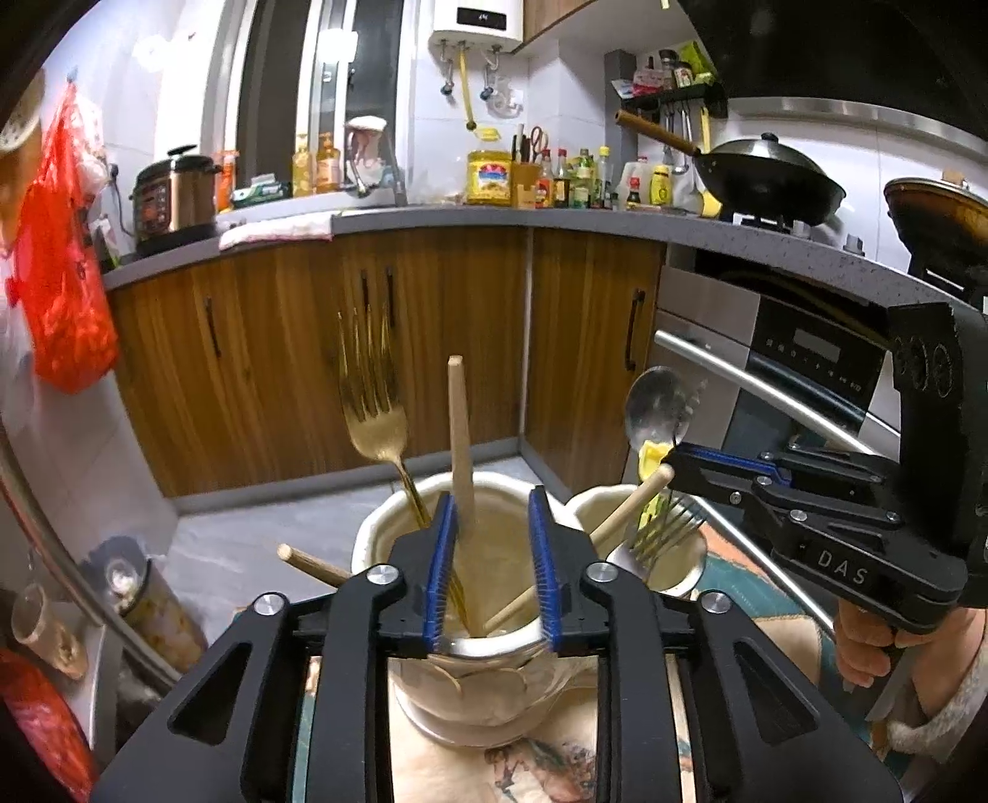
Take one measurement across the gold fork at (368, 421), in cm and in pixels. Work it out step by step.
Physical size ≈ 2.4 cm
Opposite edges: (347, 426), (406, 414)
Size in pixels = √((406 - 347)² + (426 - 414)²) = 60 px
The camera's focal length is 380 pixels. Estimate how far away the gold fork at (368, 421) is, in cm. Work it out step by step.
Distance = focal length × physical size / size in pixels = 380 × 2.4 / 60 = 15.2 cm
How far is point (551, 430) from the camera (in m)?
1.030
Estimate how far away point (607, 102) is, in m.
1.053
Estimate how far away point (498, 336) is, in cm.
104.5
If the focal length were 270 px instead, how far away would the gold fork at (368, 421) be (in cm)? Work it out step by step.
Distance = focal length × physical size / size in pixels = 270 × 2.4 / 60 = 10.8 cm
